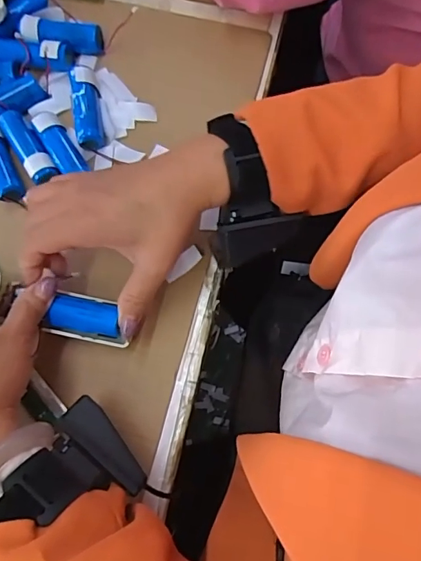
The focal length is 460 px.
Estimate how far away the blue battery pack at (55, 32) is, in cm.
41.9
